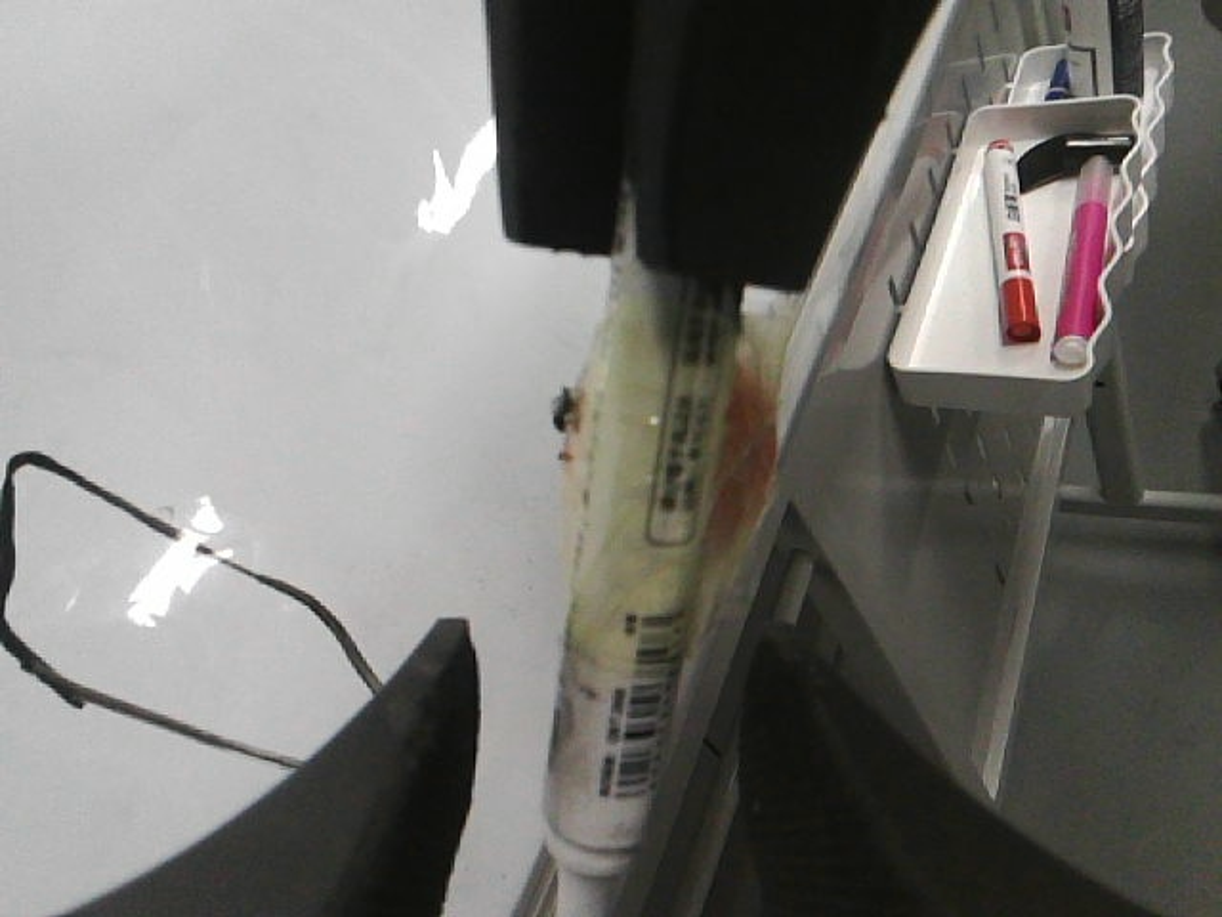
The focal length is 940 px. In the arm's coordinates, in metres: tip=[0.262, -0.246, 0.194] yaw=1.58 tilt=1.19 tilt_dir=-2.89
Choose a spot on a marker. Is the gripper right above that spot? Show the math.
Marker: pixel (659, 572)
Spot straight below the gripper: (608, 688)
Error right in the image: about 0.012 m
Error up in the image: about 0.006 m
Image right, in the arm's axes = (cos(yaw), sin(yaw)) = (cos(1.58), sin(1.58)) = (-0.009, 1.000)
Image up, in the arm's axes = (-sin(yaw), cos(yaw)) = (-1.000, -0.009)
Move = error right * image right + error up * image up = 0.012 * (-0.009, 1.000) + 0.006 * (-1.000, -0.009) = (-0.006, 0.012) m
New position = tip + move = (0.262, -0.246) + (-0.006, 0.012) = (0.256, -0.234) m
Distance to move = sqrt((-0.006)^2 + 0.012^2) = 0.013 m
Lined up (within 0.02 m)? 0.013 < 0.02, so yes
